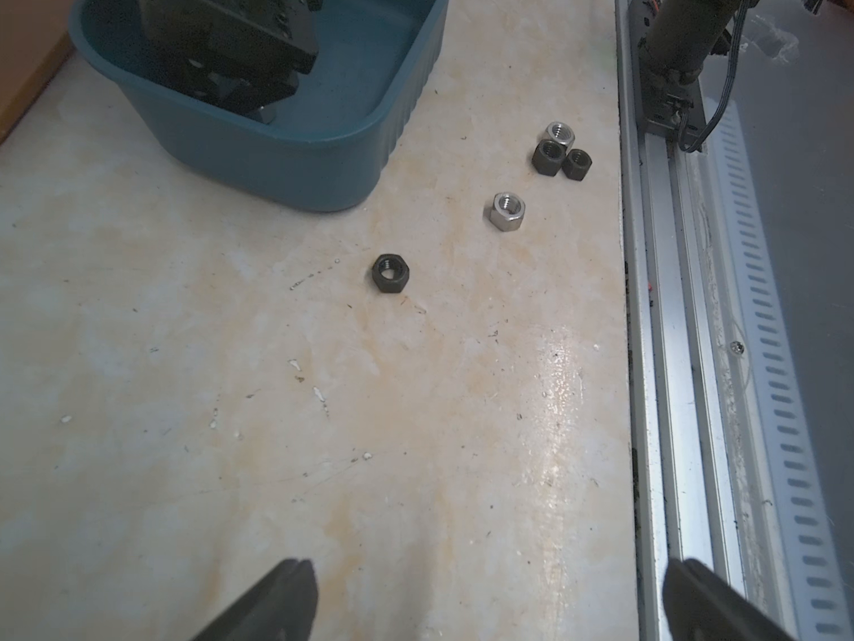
How far is the box at (x=300, y=153) from where the fingertips are?

8 in

